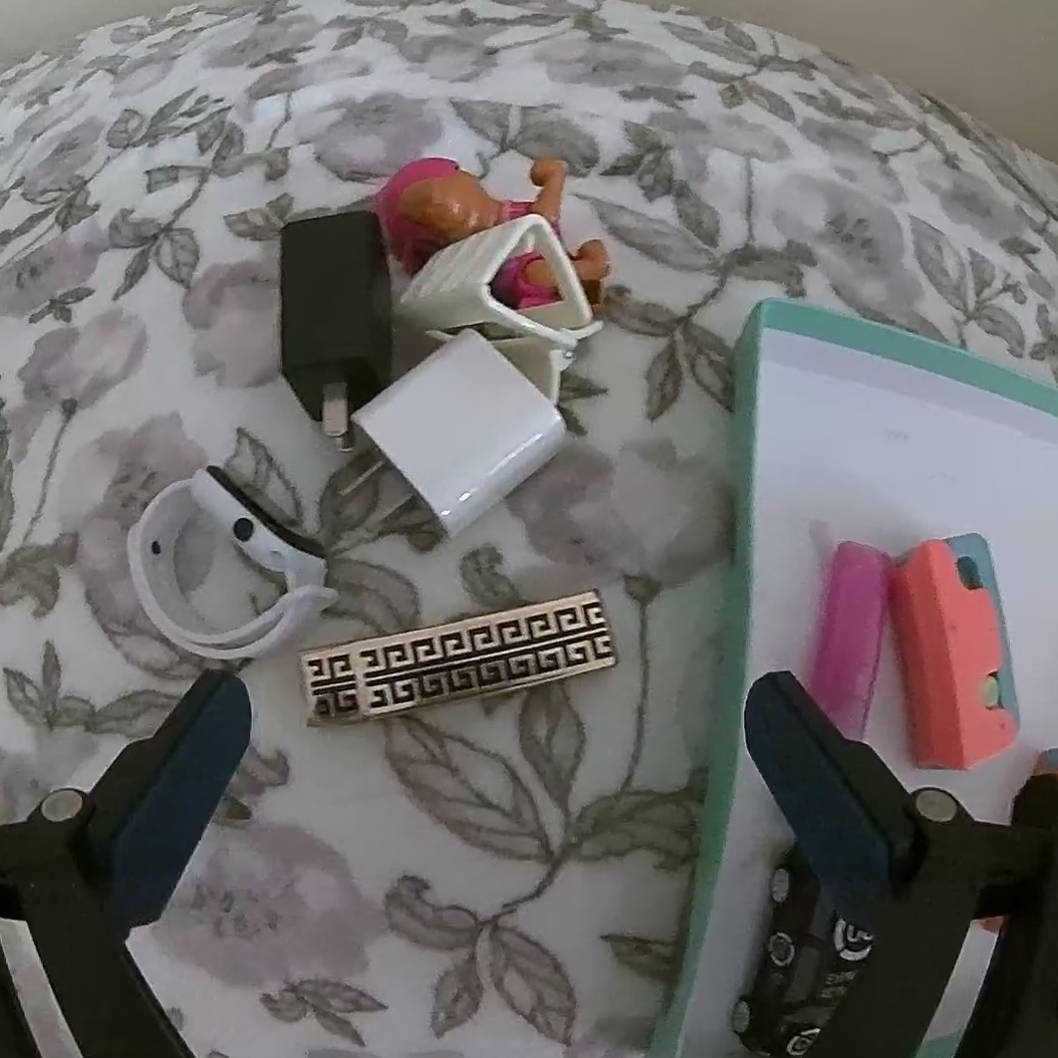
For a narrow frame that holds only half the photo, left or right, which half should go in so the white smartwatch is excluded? right
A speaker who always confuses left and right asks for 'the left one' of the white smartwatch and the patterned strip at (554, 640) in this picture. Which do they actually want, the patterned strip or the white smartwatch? the patterned strip
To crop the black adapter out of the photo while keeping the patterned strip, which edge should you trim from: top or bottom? top
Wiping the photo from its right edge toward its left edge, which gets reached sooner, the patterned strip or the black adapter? the patterned strip
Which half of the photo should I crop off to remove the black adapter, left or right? left
